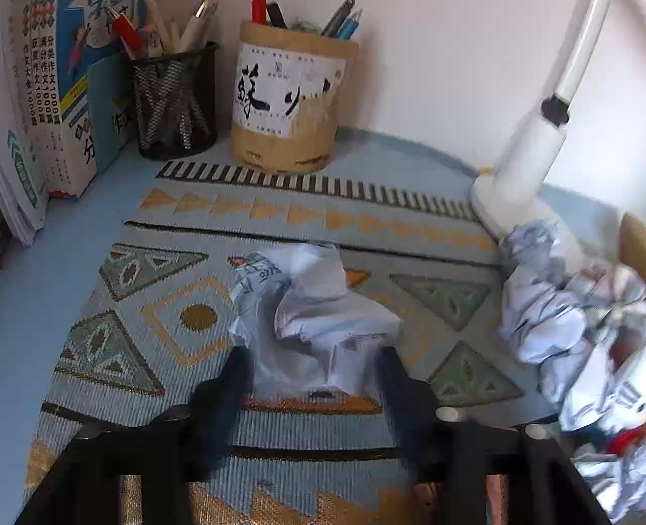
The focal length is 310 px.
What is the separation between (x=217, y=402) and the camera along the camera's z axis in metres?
0.080

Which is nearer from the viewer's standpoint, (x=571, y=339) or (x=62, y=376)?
(x=62, y=376)

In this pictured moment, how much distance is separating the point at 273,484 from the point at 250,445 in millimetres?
19

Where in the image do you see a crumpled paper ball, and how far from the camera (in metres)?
(315, 310), 0.116 metres

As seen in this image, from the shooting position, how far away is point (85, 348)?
0.117 metres

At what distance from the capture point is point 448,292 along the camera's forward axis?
19.4 centimetres

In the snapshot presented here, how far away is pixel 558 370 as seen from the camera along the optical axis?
12.9 cm

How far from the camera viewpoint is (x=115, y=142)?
0.746 ft

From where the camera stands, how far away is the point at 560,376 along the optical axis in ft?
0.417

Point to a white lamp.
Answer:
(533, 148)

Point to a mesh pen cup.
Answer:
[176, 103]

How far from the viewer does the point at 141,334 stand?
0.132m

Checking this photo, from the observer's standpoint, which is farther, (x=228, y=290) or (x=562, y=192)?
(x=562, y=192)

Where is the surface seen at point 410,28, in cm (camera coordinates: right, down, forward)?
(8.8, -22.9, 23.2)

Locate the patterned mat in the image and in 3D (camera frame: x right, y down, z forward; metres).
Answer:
(193, 239), at (-0.080, -0.015, 0.182)

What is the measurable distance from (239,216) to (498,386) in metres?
0.198

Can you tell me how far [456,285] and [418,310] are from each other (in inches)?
1.71

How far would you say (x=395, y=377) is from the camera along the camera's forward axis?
0.098 m

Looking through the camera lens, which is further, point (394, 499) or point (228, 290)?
point (228, 290)

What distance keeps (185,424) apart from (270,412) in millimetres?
58

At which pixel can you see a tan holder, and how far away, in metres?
[290, 103], 0.205 metres

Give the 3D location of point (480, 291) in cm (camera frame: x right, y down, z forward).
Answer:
(11.3, 2.0, 20.2)
